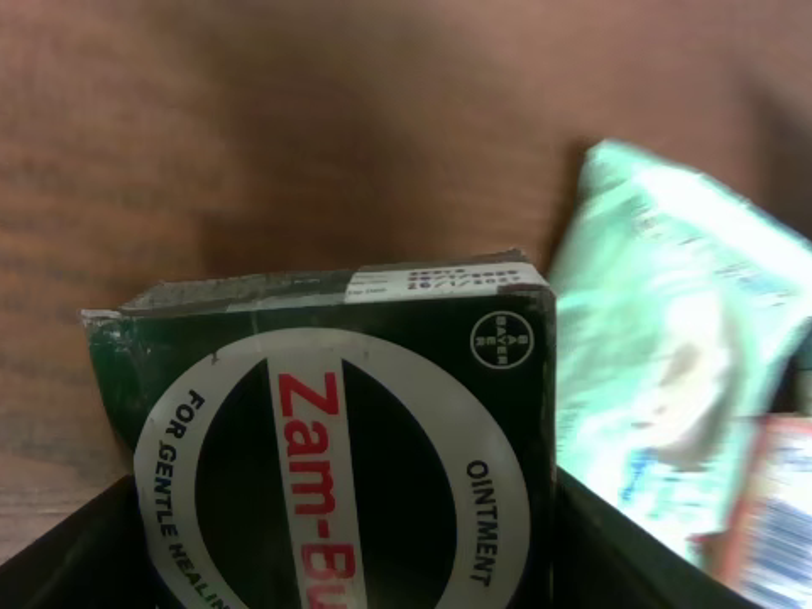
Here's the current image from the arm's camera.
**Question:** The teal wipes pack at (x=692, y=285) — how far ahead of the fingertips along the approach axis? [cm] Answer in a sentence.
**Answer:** The remaining forward travel before the fingers are even with the teal wipes pack at (x=692, y=285) is 5.9 centimeters.

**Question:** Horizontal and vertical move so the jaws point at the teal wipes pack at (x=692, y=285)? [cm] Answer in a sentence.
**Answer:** Lining up the fingers on the teal wipes pack at (x=692, y=285) means moving them 9.3 centimeters right and 1.5 centimeters up.

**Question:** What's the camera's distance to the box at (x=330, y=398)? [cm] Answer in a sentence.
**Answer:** Along the camera's viewing axis, the box at (x=330, y=398) is 7.5 centimeters out.

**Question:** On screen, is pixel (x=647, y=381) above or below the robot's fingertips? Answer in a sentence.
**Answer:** Pixel (x=647, y=381) appears above the robot's fingertips in the photo.

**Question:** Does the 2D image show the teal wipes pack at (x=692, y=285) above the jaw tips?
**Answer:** Yes.

